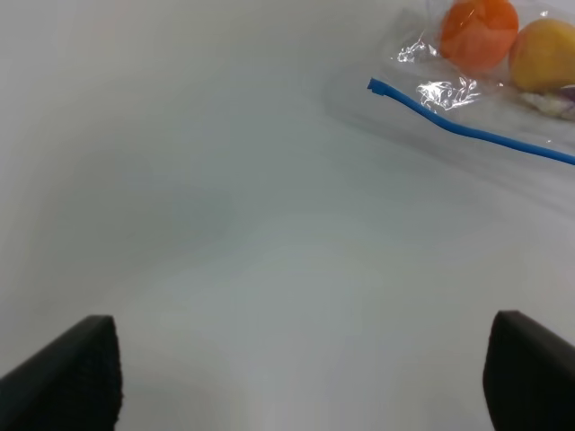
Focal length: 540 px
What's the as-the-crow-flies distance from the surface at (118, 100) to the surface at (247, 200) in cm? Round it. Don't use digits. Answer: Sixteen centimetres
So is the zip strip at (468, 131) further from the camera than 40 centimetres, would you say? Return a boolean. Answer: True
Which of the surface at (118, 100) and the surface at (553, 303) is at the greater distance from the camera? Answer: The surface at (118, 100)
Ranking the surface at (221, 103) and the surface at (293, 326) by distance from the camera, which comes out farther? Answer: The surface at (221, 103)
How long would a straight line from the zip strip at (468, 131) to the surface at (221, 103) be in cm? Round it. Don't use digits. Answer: Twenty-four centimetres
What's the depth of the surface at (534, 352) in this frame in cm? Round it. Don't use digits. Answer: Ten centimetres
